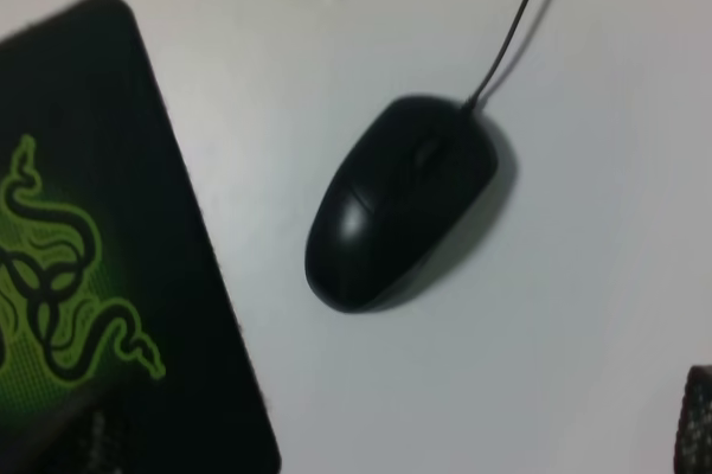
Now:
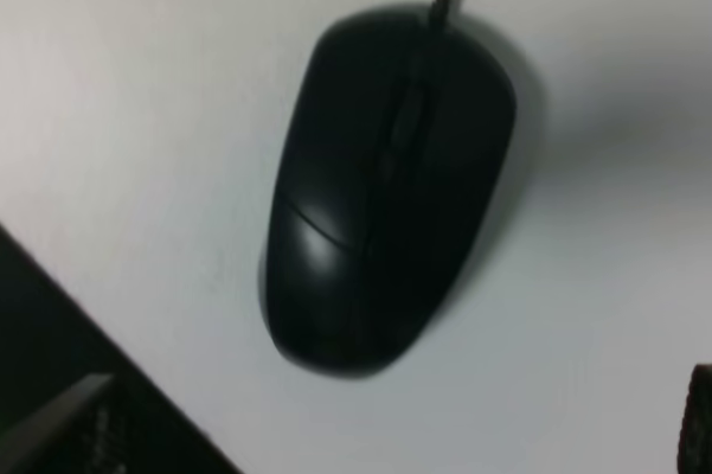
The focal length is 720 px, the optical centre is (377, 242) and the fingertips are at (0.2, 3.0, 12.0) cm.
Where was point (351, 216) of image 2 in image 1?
[374, 194]
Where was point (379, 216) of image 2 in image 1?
[390, 198]
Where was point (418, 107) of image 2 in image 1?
[434, 147]
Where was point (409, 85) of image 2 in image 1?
[433, 136]
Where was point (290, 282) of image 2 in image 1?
[329, 230]
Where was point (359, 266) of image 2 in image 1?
[369, 224]
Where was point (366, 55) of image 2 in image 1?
[413, 114]
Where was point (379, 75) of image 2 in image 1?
[417, 126]
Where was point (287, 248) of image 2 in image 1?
[334, 208]
